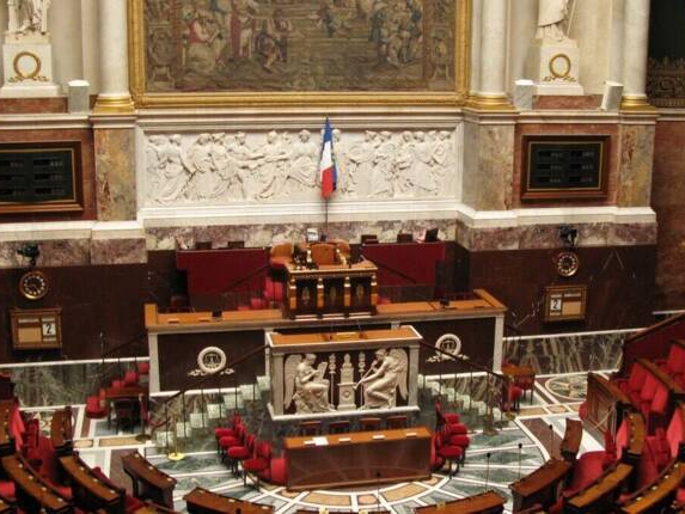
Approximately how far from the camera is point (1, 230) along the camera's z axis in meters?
14.1

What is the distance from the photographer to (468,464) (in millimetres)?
12195

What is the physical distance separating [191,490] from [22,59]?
6.83 metres

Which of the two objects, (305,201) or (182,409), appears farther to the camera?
(305,201)

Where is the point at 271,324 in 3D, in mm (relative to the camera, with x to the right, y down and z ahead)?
(-943, 903, 13691)

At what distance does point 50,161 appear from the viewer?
560 inches

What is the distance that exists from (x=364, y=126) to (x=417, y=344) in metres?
4.32

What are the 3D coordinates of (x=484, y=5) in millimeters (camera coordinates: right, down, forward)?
(2152, -3807, 15549)

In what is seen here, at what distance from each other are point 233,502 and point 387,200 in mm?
7162

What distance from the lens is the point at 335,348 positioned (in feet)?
41.7

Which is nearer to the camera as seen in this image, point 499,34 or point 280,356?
point 280,356

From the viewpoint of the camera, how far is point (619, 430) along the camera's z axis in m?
11.7

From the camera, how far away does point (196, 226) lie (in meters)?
15.2

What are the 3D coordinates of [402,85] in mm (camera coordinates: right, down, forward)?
(927, -2661, 15921)

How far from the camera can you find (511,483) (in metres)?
11.6

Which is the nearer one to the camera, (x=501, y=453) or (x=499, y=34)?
(x=501, y=453)

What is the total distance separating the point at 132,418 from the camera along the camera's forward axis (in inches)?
514

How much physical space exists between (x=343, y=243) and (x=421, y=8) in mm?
3839

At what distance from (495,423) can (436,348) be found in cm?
123

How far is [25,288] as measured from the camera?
1413 cm

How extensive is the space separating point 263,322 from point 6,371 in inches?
145
